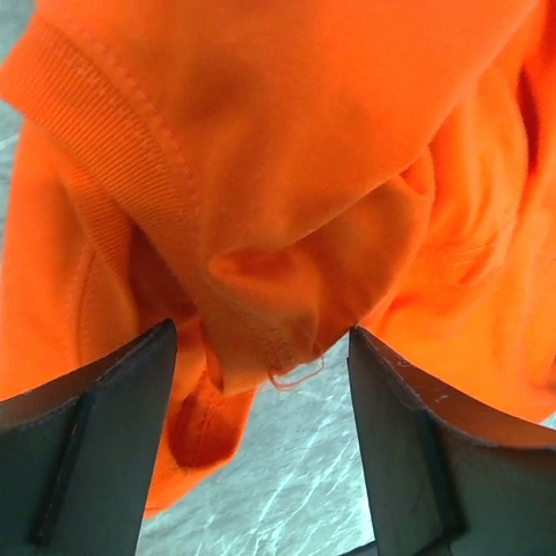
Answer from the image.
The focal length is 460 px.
Input: State the distance between the gripper fingertips and the orange cloth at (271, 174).
Output: 67 millimetres
